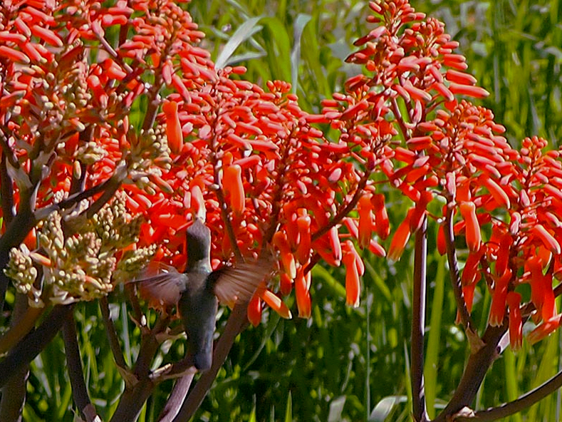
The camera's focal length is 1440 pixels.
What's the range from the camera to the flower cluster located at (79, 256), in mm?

733

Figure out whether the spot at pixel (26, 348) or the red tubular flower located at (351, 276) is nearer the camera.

spot at pixel (26, 348)

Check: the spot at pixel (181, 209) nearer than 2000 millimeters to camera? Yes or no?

yes

